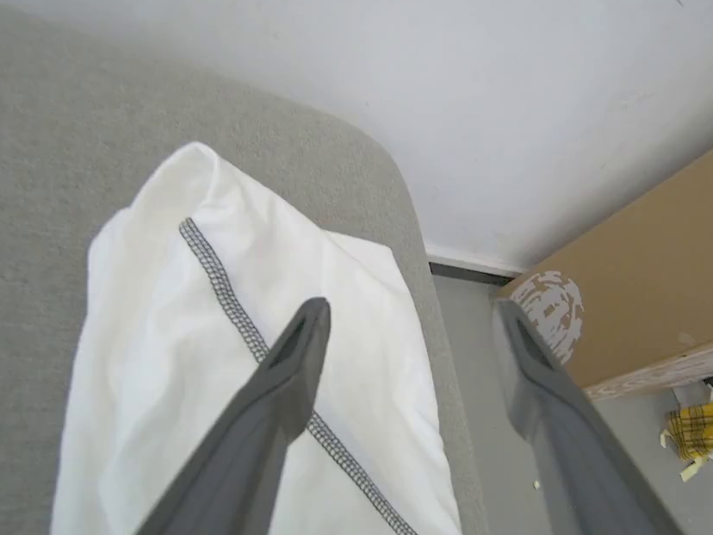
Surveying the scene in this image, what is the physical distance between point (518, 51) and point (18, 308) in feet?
1.56

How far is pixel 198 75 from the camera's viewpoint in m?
0.34

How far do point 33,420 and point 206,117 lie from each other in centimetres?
21.7

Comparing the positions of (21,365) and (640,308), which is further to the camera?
(640,308)

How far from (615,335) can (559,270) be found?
15.5 centimetres

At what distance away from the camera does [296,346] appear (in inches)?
3.62

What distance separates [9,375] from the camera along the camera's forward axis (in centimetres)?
18.1

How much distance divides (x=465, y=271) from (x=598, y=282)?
0.847 ft

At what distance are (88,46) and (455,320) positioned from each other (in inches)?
25.94

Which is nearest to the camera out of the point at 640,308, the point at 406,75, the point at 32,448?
the point at 32,448

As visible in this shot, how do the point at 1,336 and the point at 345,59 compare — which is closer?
the point at 1,336

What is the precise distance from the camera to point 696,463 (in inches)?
34.22

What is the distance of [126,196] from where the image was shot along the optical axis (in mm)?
246

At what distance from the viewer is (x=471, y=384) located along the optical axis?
72.2 centimetres

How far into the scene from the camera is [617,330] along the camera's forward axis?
0.61 meters

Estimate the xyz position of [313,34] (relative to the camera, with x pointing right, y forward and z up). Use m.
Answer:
(-0.043, 0.415, 0.228)

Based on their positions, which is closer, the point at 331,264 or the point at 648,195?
the point at 331,264

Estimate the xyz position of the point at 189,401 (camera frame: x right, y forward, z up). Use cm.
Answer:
(-6.3, 17.1, -5.1)

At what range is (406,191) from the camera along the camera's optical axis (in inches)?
15.77

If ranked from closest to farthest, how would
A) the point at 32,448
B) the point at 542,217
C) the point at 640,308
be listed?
the point at 32,448 < the point at 640,308 < the point at 542,217

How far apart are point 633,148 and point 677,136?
0.07 meters

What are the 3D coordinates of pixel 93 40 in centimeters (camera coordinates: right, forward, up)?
(-18.4, 30.9, 15.9)

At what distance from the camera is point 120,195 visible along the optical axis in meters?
0.24
